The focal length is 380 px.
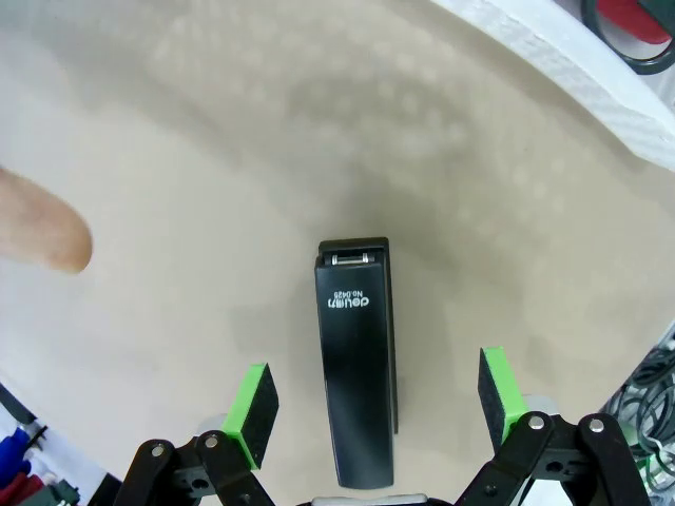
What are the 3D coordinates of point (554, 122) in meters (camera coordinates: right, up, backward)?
(0.101, 0.063, -0.151)

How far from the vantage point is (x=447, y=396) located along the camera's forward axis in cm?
20.5

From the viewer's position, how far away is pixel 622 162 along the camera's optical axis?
0.151 meters

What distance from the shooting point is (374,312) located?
151 mm

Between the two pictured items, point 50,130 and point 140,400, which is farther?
point 140,400

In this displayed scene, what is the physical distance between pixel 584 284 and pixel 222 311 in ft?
0.647

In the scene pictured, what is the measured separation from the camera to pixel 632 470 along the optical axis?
0.062m

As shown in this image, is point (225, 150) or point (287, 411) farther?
point (287, 411)

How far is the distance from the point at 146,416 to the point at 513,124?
298 mm

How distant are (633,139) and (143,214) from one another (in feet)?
0.812

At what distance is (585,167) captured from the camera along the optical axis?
15.5cm

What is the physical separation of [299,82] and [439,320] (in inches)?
5.30

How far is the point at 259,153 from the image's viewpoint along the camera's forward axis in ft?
0.566

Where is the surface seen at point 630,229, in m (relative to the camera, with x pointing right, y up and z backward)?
(0.154, 0.015, -0.161)

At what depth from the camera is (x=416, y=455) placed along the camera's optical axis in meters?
0.223

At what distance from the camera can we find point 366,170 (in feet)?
0.557

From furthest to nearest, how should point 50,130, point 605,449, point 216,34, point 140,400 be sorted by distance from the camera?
1. point 140,400
2. point 50,130
3. point 216,34
4. point 605,449

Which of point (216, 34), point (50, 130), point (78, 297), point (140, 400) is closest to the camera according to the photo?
point (216, 34)

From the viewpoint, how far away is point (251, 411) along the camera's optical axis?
116mm

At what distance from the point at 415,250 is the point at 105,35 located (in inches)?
8.06

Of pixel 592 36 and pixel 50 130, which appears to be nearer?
pixel 592 36

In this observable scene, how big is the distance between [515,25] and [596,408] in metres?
0.229

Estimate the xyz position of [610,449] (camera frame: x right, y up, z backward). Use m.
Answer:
(0.069, -0.049, -0.071)
